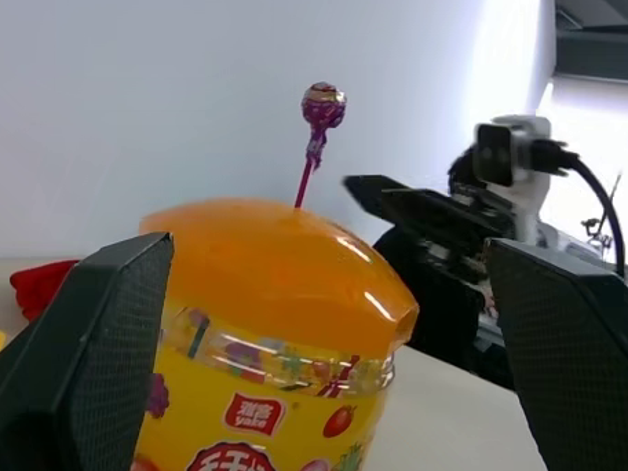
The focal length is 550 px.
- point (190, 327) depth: 217 millimetres.
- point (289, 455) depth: 217 millimetres.
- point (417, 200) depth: 330 millimetres.
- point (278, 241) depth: 231 millimetres.
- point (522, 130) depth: 321 millimetres.
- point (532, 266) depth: 87 millimetres.
